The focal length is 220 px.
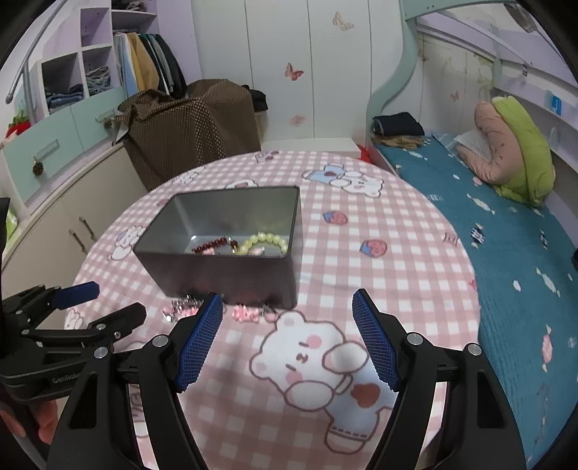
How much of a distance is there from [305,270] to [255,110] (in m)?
1.322

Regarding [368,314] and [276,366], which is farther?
[276,366]

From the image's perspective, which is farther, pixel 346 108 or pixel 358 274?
pixel 346 108

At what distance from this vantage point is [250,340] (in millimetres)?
170

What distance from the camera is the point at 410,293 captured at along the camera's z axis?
0.605ft

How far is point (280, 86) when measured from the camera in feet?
4.082

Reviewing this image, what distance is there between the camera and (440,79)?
988 mm

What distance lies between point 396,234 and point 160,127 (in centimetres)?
95.0

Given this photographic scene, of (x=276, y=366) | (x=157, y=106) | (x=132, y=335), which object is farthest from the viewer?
(x=157, y=106)

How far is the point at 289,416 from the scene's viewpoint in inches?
4.76

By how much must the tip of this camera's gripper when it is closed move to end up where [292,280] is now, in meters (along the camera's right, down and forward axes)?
(0.004, -0.006, 0.040)

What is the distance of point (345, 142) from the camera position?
1.365 metres

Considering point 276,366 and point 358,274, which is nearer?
point 276,366

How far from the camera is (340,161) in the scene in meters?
0.405

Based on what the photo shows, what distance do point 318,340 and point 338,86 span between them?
1556 mm

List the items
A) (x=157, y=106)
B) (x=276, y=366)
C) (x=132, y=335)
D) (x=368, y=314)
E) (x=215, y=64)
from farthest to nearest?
(x=215, y=64), (x=157, y=106), (x=132, y=335), (x=276, y=366), (x=368, y=314)

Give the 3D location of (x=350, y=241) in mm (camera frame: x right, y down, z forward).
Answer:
(73, 1, 245)

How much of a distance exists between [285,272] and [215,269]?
0.054 m

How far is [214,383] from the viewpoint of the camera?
14.2 cm

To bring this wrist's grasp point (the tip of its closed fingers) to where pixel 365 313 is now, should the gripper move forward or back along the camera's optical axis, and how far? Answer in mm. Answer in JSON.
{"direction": "back", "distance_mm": 35}

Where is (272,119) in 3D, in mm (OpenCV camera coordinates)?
(-96, -850, 1413)

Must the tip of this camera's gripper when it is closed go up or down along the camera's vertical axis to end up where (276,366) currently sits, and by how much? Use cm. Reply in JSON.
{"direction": "down", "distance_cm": 6.0}

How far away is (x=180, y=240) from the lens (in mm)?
246

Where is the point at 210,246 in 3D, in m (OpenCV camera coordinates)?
(-0.089, 0.007, 0.253)

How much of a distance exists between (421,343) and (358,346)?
0.101 meters

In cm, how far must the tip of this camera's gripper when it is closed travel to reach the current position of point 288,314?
6.3

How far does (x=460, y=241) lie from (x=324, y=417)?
25.1 cm
